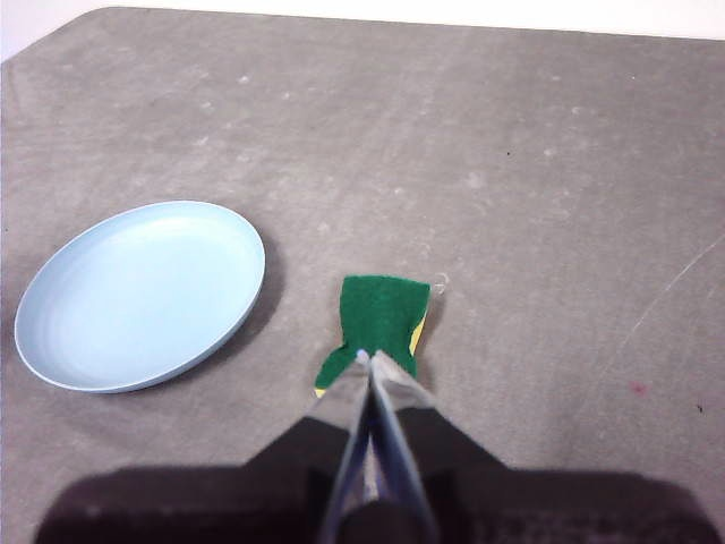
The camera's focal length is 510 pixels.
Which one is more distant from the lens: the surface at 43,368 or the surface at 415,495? the surface at 43,368
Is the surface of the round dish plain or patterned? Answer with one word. Plain
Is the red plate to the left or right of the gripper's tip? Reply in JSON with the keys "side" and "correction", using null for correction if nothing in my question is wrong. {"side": "left", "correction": "The plate is light blue, not red."}
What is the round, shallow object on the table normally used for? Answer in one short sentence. It is normally used for serving or holding food.
